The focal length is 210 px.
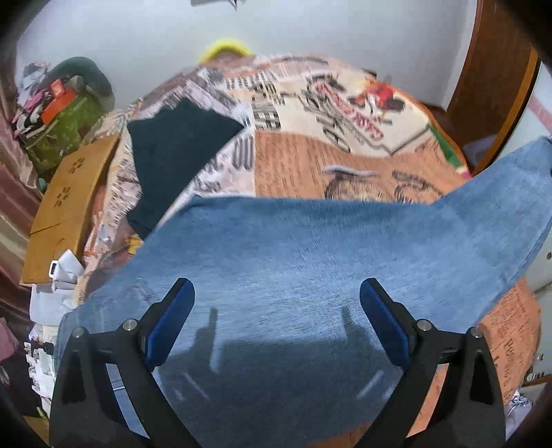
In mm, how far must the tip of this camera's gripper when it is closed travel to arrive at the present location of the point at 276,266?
51

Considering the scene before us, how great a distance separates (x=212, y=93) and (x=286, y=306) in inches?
23.08

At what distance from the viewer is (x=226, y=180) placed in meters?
0.266

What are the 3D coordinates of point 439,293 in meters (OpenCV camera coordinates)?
(0.165, 0.072, 0.160)

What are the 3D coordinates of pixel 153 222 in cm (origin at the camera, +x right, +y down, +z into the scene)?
(-19.7, 0.0, 29.6)

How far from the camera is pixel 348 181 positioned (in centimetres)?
31.1

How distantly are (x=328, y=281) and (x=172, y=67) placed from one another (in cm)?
153.3

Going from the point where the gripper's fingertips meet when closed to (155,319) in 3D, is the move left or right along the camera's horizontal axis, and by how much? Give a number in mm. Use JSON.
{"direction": "left", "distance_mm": 50}

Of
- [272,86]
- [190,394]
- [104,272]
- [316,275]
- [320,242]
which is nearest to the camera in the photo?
[190,394]

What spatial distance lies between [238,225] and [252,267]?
1.95 inches

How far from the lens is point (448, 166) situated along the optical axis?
330 millimetres

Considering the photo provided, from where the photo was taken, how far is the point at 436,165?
33.7 centimetres

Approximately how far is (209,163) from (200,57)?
1.263m

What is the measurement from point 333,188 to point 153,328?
0.273 metres

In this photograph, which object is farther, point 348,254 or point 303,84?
point 303,84

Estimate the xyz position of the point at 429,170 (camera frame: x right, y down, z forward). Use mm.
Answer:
(300, -102, 330)

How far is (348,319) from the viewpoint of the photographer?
144mm

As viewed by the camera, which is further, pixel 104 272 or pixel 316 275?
pixel 104 272

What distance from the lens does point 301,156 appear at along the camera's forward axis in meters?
0.305

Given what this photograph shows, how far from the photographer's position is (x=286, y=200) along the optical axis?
22.2cm

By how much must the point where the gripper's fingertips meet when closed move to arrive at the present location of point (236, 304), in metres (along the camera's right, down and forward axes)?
(-0.032, 0.030, 0.026)

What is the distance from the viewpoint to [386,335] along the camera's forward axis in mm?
74

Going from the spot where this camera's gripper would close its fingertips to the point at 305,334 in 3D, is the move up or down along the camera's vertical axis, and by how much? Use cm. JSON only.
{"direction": "down", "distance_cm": 4.6}

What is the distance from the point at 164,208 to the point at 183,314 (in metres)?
0.257

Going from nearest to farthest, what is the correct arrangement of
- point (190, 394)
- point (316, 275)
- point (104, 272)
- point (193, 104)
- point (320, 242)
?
point (190, 394)
point (316, 275)
point (320, 242)
point (104, 272)
point (193, 104)

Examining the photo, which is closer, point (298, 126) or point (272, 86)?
point (298, 126)

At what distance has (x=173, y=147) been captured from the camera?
38.0 centimetres
